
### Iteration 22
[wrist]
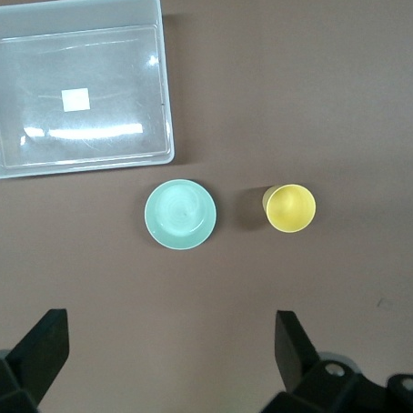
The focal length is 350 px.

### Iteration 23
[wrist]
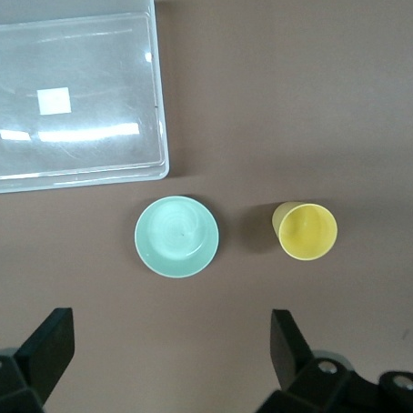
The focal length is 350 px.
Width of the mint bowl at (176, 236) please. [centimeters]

12.4

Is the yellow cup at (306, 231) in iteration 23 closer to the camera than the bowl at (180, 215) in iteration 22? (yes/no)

Yes

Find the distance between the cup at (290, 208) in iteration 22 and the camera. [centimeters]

61.5

